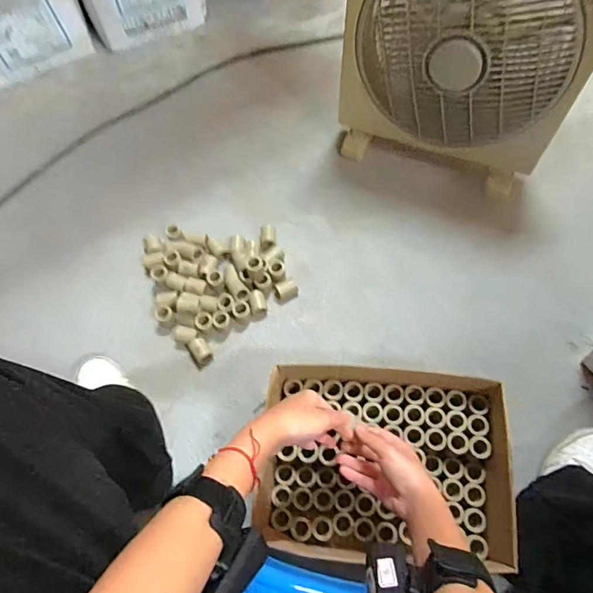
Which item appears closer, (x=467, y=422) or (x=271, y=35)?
(x=467, y=422)

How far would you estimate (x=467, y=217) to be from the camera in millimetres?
826

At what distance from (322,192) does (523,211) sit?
1.214 ft

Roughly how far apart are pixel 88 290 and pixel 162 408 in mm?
278

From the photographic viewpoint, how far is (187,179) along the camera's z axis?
36.31 inches

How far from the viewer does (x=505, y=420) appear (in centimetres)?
56.2

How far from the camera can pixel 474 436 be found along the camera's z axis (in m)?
0.602

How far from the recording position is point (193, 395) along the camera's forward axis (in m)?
0.722

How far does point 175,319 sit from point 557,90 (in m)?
0.685

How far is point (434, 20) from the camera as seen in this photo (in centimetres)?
64.2

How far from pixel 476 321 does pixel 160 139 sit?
2.365 ft

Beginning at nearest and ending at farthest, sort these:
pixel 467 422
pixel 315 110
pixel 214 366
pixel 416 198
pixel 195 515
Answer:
1. pixel 195 515
2. pixel 467 422
3. pixel 214 366
4. pixel 416 198
5. pixel 315 110

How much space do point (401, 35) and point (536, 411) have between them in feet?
1.975

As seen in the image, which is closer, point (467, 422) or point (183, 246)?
point (467, 422)

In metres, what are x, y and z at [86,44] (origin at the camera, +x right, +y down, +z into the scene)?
(-0.472, -0.567, 1.038)

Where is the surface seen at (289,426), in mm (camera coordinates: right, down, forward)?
(-6, 121, 425)

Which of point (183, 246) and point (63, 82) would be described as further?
point (63, 82)

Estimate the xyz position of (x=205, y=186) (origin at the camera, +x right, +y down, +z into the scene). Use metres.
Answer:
(-0.183, -0.222, 0.920)

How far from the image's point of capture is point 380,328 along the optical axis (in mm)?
765

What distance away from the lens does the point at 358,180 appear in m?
0.876

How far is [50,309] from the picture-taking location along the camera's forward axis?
83.0 cm

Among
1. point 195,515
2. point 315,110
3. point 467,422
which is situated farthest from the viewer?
point 315,110

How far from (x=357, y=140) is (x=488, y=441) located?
0.603m
